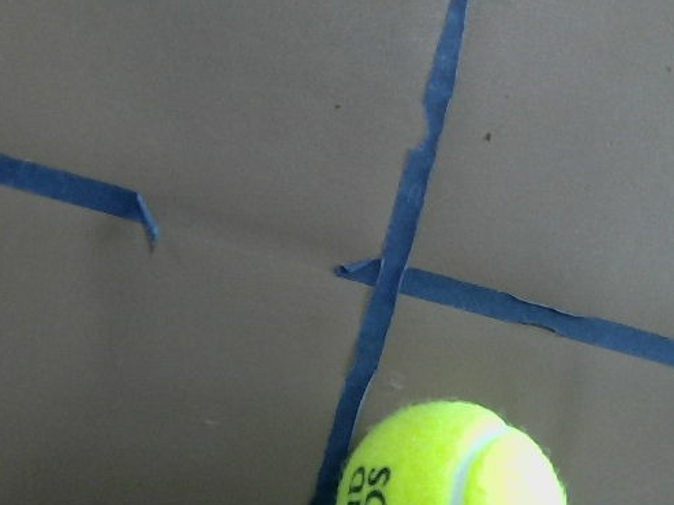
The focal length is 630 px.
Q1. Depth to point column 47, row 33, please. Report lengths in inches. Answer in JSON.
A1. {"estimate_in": 8.7}

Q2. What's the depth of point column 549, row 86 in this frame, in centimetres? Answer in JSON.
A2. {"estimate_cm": 22.7}

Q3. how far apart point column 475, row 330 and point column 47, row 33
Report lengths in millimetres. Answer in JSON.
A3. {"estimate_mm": 180}

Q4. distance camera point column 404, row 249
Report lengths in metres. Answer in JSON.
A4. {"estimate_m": 0.223}

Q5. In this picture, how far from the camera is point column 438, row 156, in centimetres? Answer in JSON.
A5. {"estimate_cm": 22.5}

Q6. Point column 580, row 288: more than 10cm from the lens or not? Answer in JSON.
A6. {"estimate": true}

